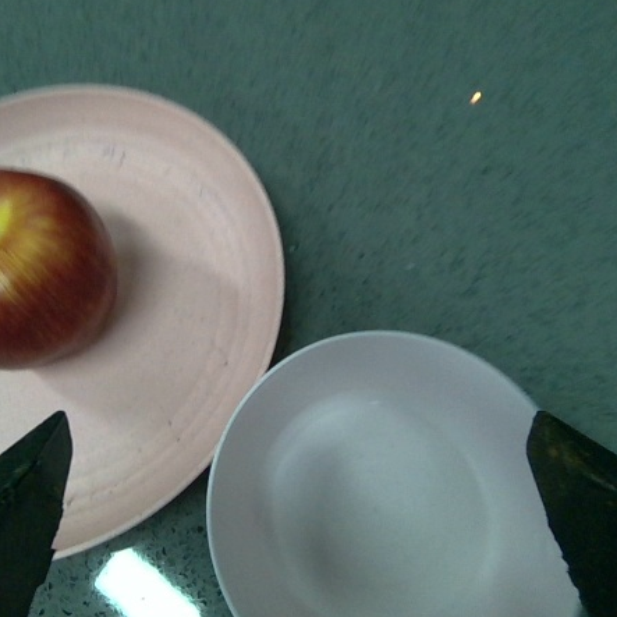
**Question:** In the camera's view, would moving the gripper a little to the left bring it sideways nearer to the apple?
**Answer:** yes

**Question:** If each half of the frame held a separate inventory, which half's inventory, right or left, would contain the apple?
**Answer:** left

